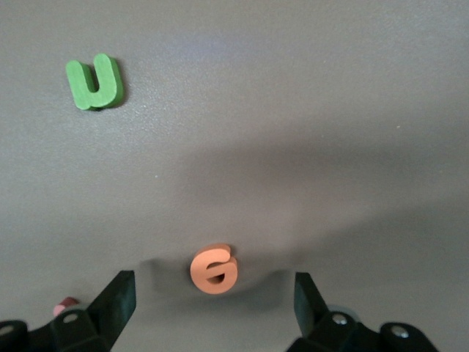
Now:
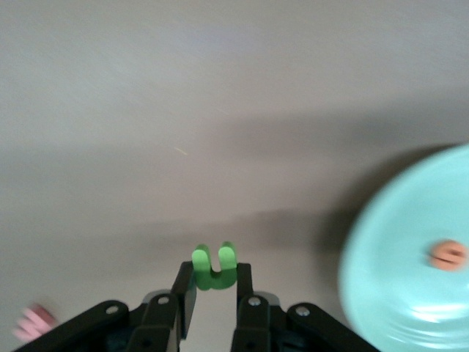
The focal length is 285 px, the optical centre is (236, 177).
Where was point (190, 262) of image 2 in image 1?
on the gripper
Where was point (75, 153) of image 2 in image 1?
[110, 28]
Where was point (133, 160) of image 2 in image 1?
[200, 20]
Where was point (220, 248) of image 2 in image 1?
moved
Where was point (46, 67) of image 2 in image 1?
out of view
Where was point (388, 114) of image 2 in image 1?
out of view
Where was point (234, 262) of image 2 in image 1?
moved
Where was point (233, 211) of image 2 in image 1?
[367, 76]
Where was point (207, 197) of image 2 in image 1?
[322, 60]
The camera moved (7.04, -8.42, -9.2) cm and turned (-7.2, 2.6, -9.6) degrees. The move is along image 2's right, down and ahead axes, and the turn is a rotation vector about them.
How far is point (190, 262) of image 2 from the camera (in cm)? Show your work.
Match in image 1: it moves with the camera, so can't triangulate
Depth ≈ 15.7 cm
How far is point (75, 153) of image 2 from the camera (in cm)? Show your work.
Match in image 1: (110, 28)
Lens distortion: small
Without the rotation = (110, 28) rotated by (7.2, -2.6, 9.6) degrees = (116, -48)
Shift in y = -48 - 153 = -201 px
Pixels from centre = -48 - 177 = -225 px
Depth = (focal length * move down - pixels from centre * move ahead) / shift = (285 * (-8.42) - (-225) * (-9.2)) / (-201) = (-2399.7 - 2070) / (-201) = -4469.7 / (-201) = 22.2 cm
